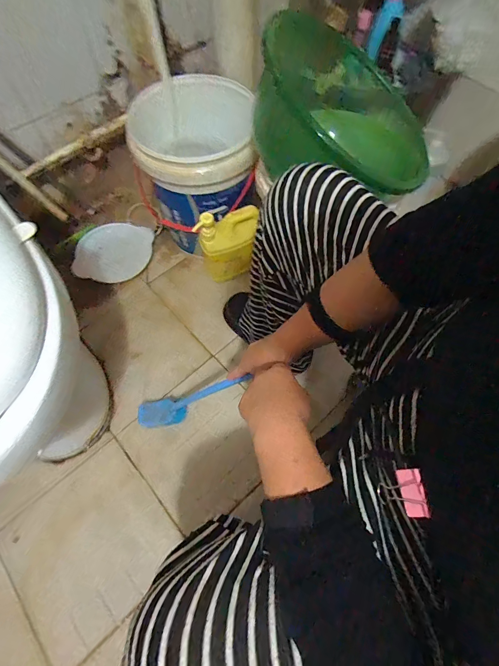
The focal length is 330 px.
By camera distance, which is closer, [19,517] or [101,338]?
[19,517]

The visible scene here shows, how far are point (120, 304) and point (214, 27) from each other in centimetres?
78.6

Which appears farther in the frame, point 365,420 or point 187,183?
point 187,183

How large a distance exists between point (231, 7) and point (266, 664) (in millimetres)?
1232

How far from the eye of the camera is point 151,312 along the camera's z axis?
2.996 feet

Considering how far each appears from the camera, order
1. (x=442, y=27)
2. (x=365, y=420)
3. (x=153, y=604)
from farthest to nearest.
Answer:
1. (x=442, y=27)
2. (x=365, y=420)
3. (x=153, y=604)

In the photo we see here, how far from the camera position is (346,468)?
37.0 centimetres

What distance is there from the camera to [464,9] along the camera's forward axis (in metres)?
0.652

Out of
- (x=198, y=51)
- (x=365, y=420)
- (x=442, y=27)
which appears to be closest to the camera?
(x=365, y=420)

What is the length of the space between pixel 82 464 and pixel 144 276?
0.511 meters

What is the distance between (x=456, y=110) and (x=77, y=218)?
1.103m

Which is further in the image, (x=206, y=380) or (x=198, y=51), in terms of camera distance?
(x=198, y=51)

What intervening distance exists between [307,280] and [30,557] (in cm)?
76.2

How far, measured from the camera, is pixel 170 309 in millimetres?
921

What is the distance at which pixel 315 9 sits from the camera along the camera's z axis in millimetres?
950

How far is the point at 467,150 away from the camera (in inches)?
38.79

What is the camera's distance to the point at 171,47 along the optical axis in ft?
3.037

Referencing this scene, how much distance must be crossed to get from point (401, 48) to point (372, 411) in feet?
2.830

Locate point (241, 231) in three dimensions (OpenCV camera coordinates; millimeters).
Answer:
(-20, -238, 784)

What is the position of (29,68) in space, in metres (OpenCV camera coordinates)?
(-0.489, -0.588, 0.739)

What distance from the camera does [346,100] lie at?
0.859 m

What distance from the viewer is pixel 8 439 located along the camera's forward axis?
41.6 cm

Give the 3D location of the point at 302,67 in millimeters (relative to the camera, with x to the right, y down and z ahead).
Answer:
(127, -630, 789)
